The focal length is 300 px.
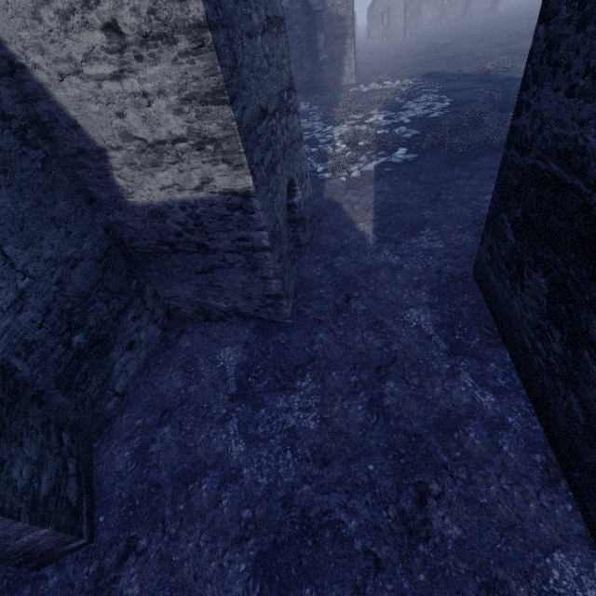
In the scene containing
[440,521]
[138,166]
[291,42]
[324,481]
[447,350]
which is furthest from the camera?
[291,42]

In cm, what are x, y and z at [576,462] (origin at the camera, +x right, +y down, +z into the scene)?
(274, 161, 293)

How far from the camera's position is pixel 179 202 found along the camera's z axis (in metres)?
4.17

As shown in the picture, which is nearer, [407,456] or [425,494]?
[425,494]

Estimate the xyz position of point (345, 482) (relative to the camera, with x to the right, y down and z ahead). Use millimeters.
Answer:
(556, 2144, 3457)

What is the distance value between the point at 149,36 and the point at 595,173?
14.0 feet

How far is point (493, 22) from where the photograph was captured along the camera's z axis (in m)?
43.3

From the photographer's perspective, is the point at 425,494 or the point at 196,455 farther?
the point at 196,455

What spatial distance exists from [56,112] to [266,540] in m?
5.51

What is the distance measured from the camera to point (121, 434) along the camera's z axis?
14.6 feet

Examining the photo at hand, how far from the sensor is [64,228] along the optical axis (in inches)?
156

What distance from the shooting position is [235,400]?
4.52 m

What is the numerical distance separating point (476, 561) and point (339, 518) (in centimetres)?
130

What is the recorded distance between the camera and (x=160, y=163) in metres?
3.82

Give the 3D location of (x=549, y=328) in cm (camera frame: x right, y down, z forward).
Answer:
(275, 33, 325)

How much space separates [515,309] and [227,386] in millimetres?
4298

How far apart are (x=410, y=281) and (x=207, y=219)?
388 centimetres

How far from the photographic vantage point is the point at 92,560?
11.0 feet

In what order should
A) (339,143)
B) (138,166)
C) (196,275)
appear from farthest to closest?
(339,143)
(196,275)
(138,166)

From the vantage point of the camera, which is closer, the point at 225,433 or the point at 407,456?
the point at 407,456

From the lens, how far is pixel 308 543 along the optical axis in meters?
3.11

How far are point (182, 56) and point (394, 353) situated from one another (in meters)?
4.54

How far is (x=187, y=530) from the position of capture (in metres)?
3.39
